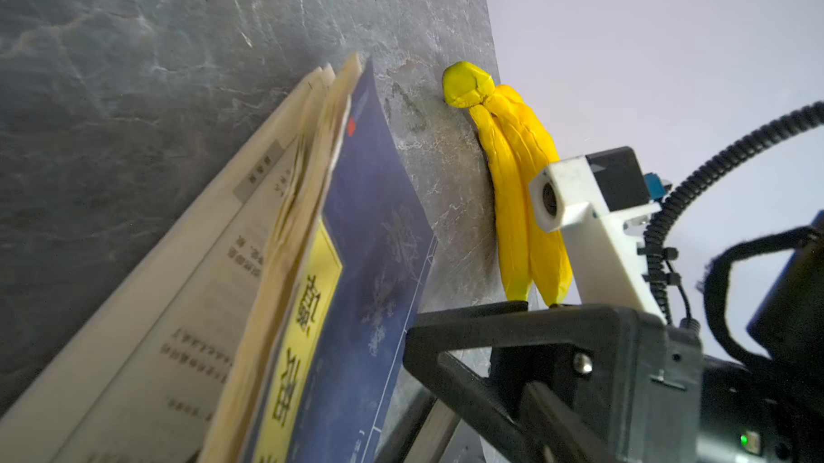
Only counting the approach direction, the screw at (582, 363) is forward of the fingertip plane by 1.1 cm.
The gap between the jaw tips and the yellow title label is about 3.6 cm.
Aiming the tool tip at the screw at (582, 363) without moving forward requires 6.4 cm right and 0.4 cm up.
